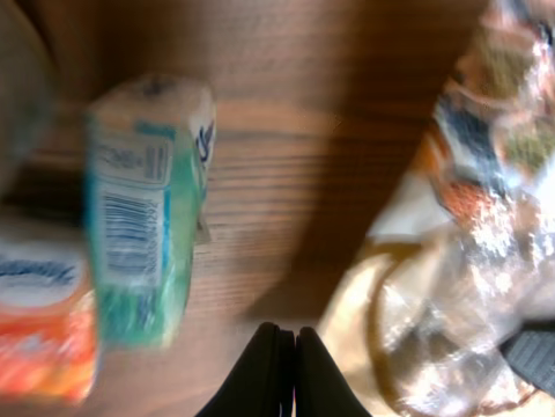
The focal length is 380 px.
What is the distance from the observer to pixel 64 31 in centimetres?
11.6

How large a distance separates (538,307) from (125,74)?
0.527 ft

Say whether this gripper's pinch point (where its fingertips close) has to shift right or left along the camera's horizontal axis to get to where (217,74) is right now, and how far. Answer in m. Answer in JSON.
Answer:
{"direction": "left", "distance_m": 0.023}

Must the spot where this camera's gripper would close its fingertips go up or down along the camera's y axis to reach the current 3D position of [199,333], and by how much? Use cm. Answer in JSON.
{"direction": "down", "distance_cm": 2.9}

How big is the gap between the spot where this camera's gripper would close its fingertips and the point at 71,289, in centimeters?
8.1

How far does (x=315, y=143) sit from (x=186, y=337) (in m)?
0.117

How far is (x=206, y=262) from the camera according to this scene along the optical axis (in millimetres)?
171

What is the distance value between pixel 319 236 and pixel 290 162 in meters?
0.042

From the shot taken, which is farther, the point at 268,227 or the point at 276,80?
the point at 268,227

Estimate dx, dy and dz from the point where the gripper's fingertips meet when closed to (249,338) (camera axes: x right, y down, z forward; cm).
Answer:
(-1.8, 3.6, 10.7)

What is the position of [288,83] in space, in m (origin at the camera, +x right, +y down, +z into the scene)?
(0.004, -0.046, 0.138)

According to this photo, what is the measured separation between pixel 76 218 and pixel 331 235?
0.107 meters

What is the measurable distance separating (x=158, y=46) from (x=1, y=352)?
4.70 inches

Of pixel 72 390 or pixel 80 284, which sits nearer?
pixel 80 284

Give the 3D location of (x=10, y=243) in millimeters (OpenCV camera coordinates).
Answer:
(-85, 11, 122)

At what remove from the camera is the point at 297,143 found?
150 mm

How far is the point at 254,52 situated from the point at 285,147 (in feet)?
0.123

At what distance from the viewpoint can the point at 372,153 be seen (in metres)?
0.160

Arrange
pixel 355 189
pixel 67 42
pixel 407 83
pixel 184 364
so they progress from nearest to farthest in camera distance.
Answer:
pixel 67 42 → pixel 407 83 → pixel 355 189 → pixel 184 364

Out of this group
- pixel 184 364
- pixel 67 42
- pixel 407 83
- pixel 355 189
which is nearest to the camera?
pixel 67 42

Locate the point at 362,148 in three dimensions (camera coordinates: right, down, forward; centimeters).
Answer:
(3.6, -2.5, 15.8)

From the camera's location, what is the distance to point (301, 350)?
7.6cm

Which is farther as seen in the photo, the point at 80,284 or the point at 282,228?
the point at 282,228

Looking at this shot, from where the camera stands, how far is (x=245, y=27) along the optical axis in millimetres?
125

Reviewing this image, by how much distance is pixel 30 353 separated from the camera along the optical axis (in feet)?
0.454

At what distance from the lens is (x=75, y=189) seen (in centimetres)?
14.1

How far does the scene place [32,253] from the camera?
0.405ft
